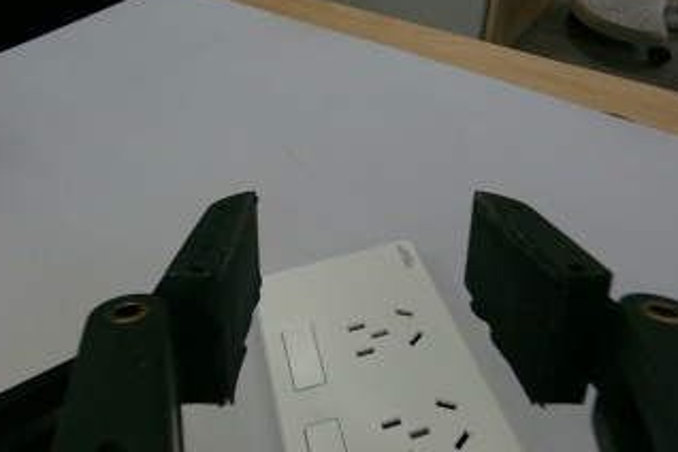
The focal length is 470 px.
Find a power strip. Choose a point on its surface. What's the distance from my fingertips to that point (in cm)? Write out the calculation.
Where the fingertips would meet: pixel (359, 222), depth ~ 11.2 cm
Power strip: pixel (378, 382), depth ~ 19.1 cm
Forward = object depth - fingertip depth = 19.1 - 11.2 = 7.9 cm
Right of the fingertips ~ 1.4 cm
Down from the fingertips ~ 7.1 cm
Distance = sqrt(forward**2 + right**2 + down**2) = sqrt(7.9**2 + 1.4**2 + 7.1**2) = 10.7 cm
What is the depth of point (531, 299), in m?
0.077
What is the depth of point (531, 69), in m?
0.428
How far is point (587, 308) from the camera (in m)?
0.071
